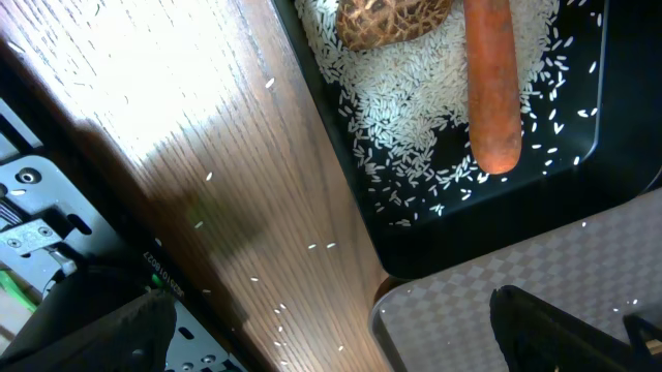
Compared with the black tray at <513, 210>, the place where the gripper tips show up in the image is lower.
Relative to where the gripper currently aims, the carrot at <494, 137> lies 9.4 centimetres to the right and 1.3 centimetres up.
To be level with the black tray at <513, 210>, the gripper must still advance 14.2 centimetres.
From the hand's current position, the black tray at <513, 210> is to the right.
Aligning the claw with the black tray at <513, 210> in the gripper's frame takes 13.2 centimetres to the right and 5.1 centimetres down.
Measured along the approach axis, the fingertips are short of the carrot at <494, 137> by 11.5 centimetres.
